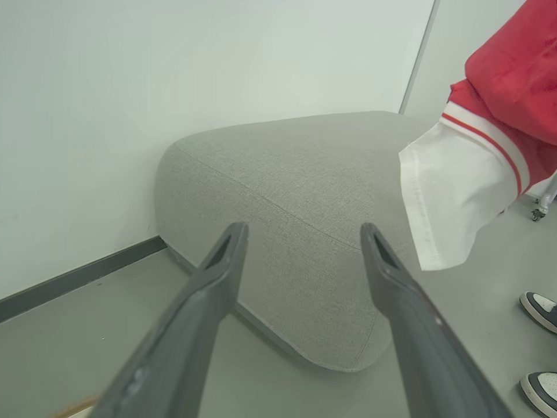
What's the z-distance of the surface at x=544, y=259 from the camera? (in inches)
Close to 38.3 in.
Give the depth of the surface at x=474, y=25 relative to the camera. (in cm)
The depth is 111.0 cm.
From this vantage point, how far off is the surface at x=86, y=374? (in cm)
It's about 47.0 cm away.
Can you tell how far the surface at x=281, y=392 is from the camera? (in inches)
It's about 19.2 in away.
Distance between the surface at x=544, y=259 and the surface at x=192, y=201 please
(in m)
Looks like 1.290 m.
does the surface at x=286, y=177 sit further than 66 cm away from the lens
nope
